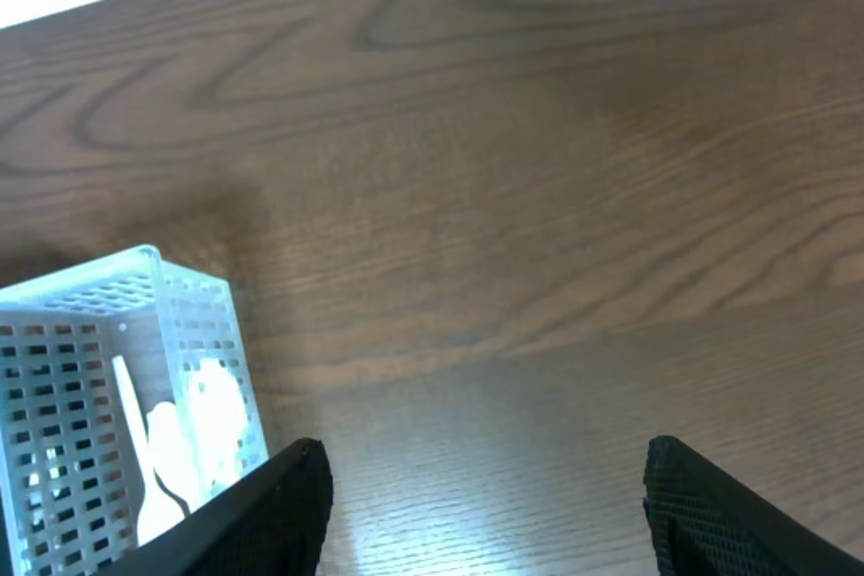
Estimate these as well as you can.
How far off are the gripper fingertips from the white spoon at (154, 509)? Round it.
Distance from the claw tips to the white spoon at (154, 509) is estimated at 38 cm.
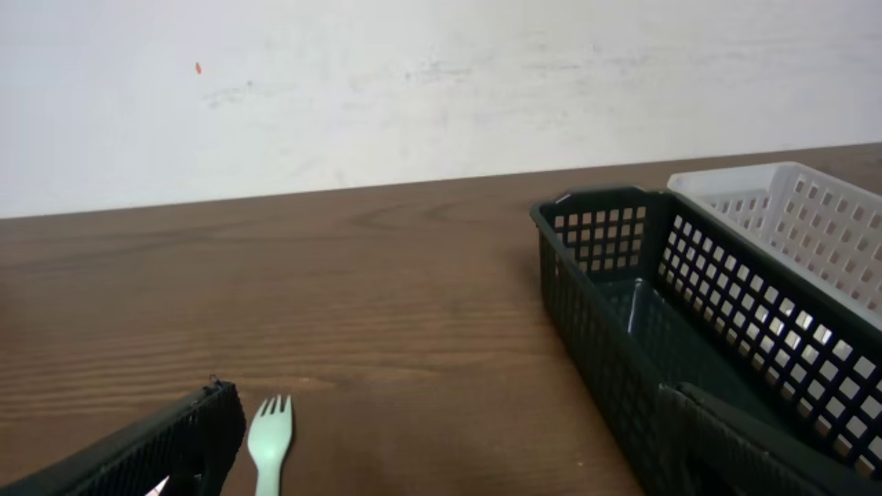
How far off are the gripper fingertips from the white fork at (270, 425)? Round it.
Distance from the claw tips to the white fork at (270, 425) is estimated at 23 cm.
